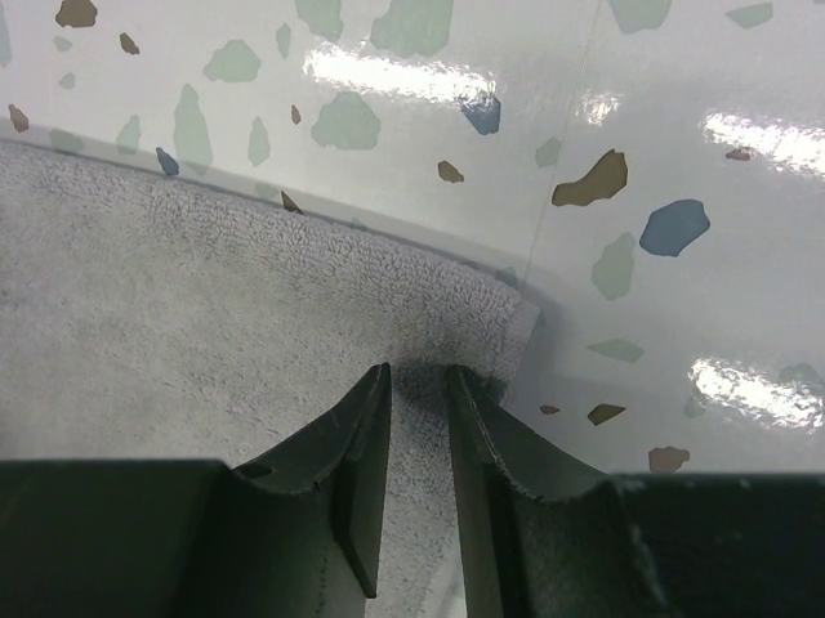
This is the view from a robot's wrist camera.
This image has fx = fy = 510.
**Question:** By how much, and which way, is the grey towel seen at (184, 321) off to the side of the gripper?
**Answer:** 3.4 inches to the left

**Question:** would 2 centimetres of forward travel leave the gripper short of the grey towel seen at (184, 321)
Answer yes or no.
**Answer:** yes

